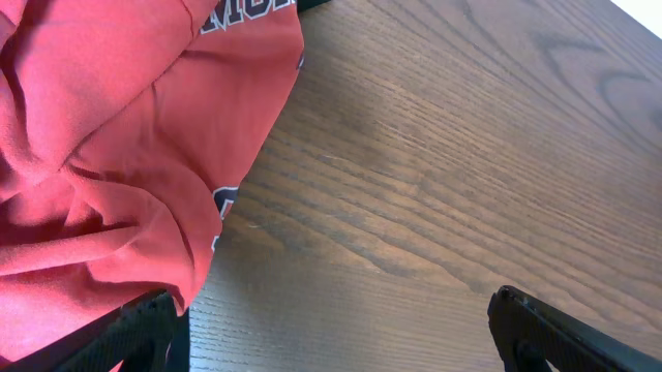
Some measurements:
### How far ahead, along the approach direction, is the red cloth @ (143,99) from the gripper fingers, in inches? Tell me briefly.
Roughly 3.5 inches.

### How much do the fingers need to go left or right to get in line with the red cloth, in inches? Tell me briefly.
Probably 3.5 inches to the left.

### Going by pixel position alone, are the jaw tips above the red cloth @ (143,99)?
No.

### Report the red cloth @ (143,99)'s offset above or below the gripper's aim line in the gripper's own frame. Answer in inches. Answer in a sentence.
You'd move 1.6 inches up.

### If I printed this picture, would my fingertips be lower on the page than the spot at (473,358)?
No.

